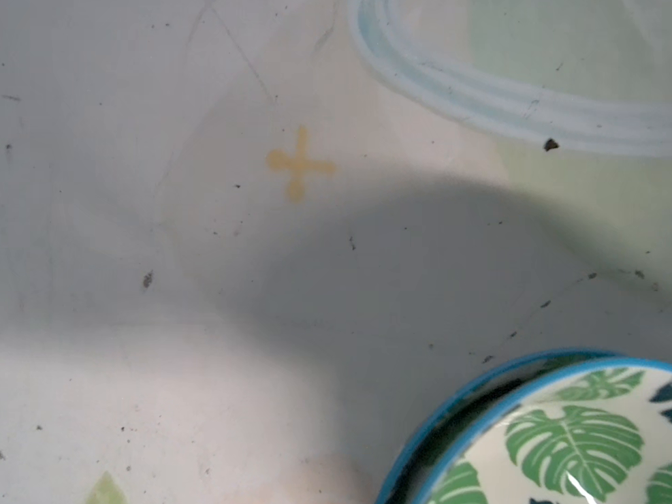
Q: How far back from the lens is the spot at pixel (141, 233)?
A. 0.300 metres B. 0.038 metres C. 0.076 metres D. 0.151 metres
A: D.
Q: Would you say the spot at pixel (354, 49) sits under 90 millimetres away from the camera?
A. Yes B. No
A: B.
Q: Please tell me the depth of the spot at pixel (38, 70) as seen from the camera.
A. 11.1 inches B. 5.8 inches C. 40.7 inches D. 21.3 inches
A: B.
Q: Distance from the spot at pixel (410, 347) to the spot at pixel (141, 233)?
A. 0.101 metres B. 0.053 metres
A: A.
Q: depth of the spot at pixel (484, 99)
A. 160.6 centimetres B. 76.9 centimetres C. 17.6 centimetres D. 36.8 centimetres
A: C.
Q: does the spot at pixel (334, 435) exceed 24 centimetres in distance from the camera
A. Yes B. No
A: B.
